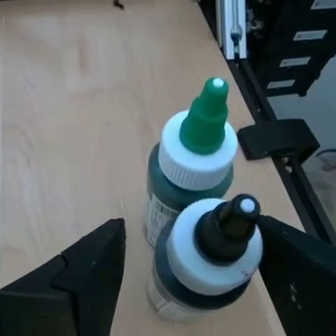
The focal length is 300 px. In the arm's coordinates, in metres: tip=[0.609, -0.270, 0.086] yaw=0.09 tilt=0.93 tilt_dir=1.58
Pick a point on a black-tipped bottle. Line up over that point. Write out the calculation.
Black-tipped bottle: pixel (208, 252)
Where the gripper would land: (187, 224)
Gap right in the image ≈ 0.000 m
Gap up in the image ≈ -0.019 m
Image right, in the arm's axes = (cos(yaw), sin(yaw)) = (cos(0.09), sin(0.09)) = (0.996, 0.090)
Image up, in the arm's axes = (-sin(yaw), cos(yaw)) = (-0.090, 0.996)
Move = gap right · image right + gap up · image up = 0.000 · (0.996, 0.090) + (-0.019) · (-0.090, 0.996) = (0.002, -0.019) m
Goal = tip + move = (0.609, -0.270) + (0.002, -0.019) = (0.611, -0.289) m
Length of the move = √(0.002² + (-0.019)²) = 0.019 m
Already lined up (within 0.02 m)? 0.019 < 0.02, so yes
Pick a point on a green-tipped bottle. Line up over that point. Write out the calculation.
Green-tipped bottle: pixel (193, 172)
Where the gripper would land: (187, 224)
Gap right in the image ≈ 0.000 m
Gap up in the image ≈ 0.009 m
Image right, in the arm's axes = (cos(yaw), sin(yaw)) = (cos(0.09), sin(0.09)) = (0.996, 0.090)
Image up, in the arm's axes = (-sin(yaw), cos(yaw)) = (-0.090, 0.996)
Move = gap right · image right + gap up · image up = 0.000 · (0.996, 0.090) + 0.009 · (-0.090, 0.996) = (-0.001, 0.009) m
Goal = tip + move = (0.609, -0.270) + (-0.001, 0.009) = (0.608, -0.261) m
Length of the move = √((-0.001)² + 0.009²) = 0.009 m
Already lined up (within 0.02 m)? 0.009 < 0.02, so yes
